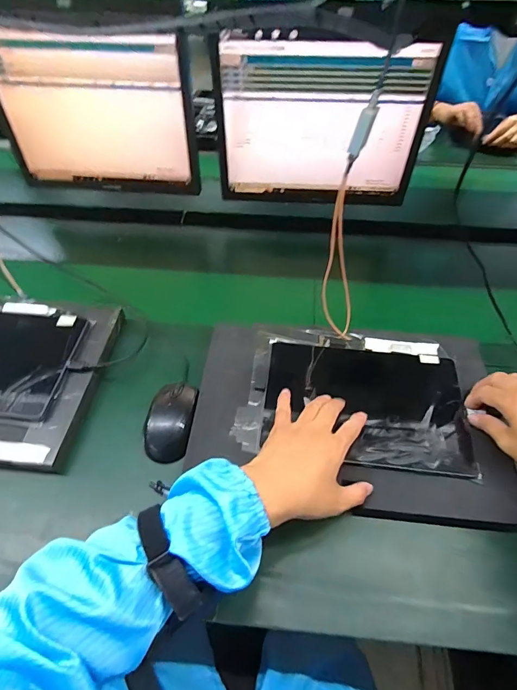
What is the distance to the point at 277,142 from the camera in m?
0.719

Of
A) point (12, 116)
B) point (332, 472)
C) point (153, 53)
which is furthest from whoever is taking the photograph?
point (12, 116)

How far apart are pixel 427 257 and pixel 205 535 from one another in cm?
81.5

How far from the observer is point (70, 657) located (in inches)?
10.37

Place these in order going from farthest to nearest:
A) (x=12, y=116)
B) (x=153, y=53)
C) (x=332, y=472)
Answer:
(x=12, y=116) > (x=153, y=53) > (x=332, y=472)

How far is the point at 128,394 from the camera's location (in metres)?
0.554

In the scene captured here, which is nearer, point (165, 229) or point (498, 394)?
point (498, 394)

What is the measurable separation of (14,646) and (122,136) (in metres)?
0.767

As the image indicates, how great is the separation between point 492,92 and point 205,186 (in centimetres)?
95.0

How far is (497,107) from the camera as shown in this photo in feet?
3.776

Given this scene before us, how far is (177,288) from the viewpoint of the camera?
79.4 centimetres

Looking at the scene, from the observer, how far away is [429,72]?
60.3 cm

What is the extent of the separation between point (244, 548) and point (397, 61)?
2.274 feet

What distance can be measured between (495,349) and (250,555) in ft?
1.501

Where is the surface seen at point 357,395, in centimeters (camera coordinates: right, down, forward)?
(21.4, 10.9, 84.1)

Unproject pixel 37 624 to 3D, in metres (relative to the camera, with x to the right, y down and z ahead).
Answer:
(-0.151, 0.191, 0.267)

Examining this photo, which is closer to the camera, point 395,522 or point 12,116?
point 395,522

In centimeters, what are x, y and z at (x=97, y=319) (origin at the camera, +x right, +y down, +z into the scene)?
(-24.7, -3.9, 59.8)

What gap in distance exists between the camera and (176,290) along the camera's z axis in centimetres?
79.3

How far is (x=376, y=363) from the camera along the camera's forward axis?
32.44 inches

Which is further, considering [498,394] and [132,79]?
[132,79]

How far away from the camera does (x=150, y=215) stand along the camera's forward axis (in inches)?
35.33

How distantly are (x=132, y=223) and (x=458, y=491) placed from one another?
844 mm
